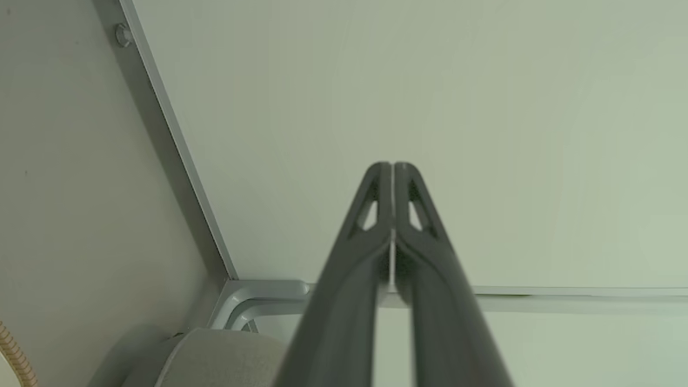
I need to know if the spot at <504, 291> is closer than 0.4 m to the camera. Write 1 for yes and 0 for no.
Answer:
0
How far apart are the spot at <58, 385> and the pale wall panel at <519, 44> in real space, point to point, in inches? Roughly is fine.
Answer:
~31 in
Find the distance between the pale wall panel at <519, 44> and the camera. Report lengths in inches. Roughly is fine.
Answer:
~22 in
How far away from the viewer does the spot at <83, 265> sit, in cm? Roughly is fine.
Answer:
~65 cm
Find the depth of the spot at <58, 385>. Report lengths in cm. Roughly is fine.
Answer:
~62 cm
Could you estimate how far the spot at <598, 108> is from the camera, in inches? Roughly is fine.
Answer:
~23 in
